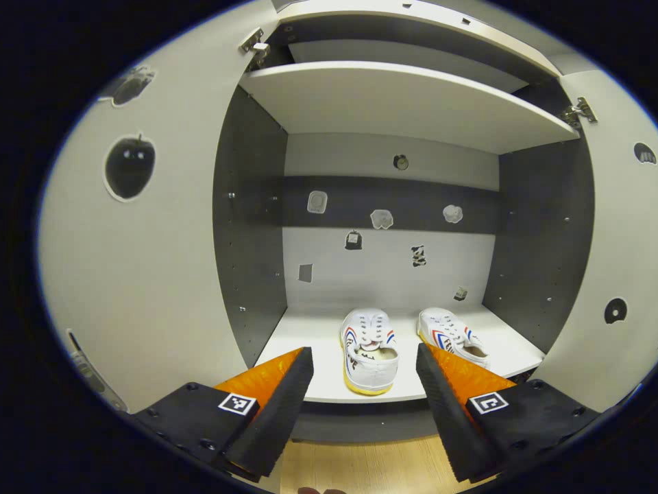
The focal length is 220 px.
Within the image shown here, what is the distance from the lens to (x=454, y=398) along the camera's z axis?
6.2 cm

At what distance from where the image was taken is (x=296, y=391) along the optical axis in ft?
0.322

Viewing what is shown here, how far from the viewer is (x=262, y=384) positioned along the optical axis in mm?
88

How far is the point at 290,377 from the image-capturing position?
99 mm

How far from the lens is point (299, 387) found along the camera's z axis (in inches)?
4.17

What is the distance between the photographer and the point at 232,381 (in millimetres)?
87

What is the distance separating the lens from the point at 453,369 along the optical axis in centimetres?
8.9
